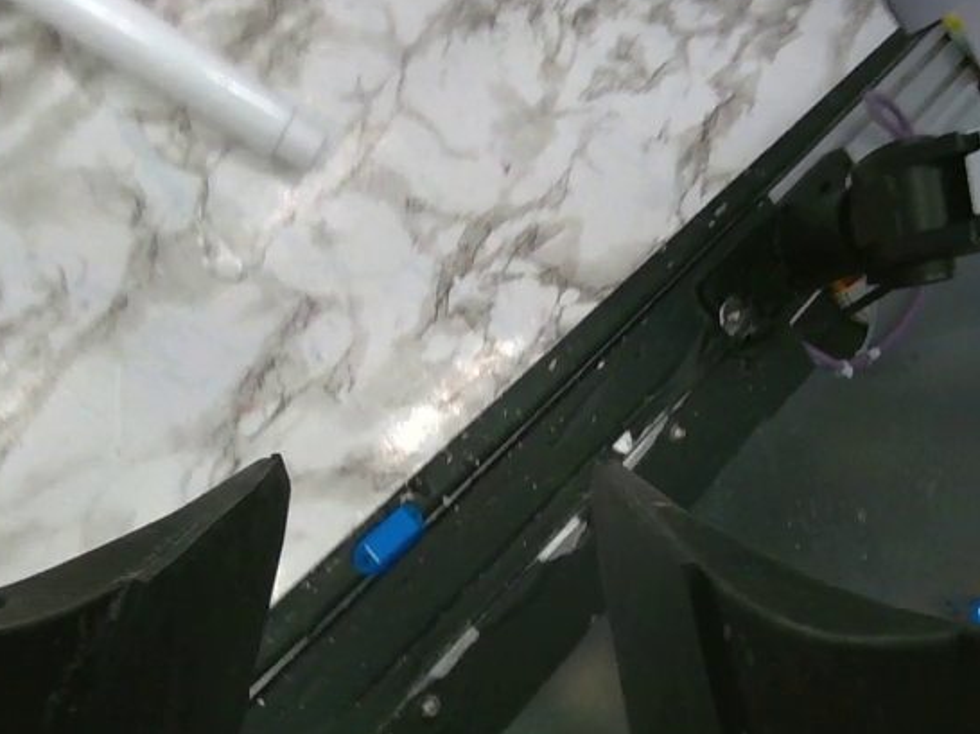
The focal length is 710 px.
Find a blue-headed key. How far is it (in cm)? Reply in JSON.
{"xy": [388, 537], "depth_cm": 40.6}
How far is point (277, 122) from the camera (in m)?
0.363
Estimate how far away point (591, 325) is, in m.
0.469
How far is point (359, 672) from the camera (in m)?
0.394
